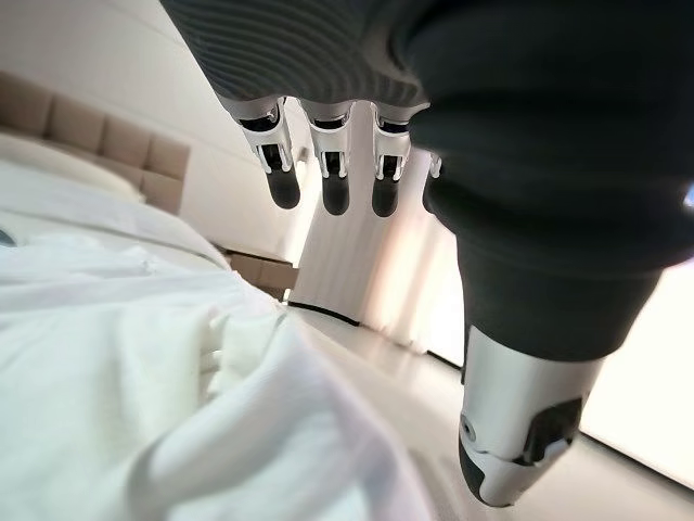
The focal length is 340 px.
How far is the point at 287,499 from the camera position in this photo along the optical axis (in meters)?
0.11

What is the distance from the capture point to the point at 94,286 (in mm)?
197

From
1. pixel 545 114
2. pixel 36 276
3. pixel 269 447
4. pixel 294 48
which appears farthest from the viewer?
pixel 36 276

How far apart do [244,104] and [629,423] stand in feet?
7.09

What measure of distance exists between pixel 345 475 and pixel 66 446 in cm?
9.7

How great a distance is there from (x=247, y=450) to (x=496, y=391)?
0.09 m

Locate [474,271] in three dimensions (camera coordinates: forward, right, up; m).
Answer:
(0.061, 0.021, 0.002)

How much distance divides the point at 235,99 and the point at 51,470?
128mm

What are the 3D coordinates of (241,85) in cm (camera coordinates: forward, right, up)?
(8.4, -2.9, 4.9)

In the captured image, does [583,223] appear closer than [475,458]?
Yes

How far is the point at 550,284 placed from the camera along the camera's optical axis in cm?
5.4

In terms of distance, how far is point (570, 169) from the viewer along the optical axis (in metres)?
0.05

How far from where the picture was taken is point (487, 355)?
0.224 ft

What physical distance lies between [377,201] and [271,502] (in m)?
0.14

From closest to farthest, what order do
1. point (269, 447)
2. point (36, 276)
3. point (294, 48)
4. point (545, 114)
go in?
point (545, 114), point (294, 48), point (269, 447), point (36, 276)

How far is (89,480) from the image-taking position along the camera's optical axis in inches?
4.19

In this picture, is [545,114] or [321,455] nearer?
[545,114]

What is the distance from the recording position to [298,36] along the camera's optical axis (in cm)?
6.5

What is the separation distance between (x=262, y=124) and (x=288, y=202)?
53 millimetres

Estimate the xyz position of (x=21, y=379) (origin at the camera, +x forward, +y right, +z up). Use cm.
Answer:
(13.0, -13.1, -3.8)

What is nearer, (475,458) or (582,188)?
(582,188)

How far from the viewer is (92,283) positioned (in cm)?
19.8

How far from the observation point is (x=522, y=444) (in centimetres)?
7.3
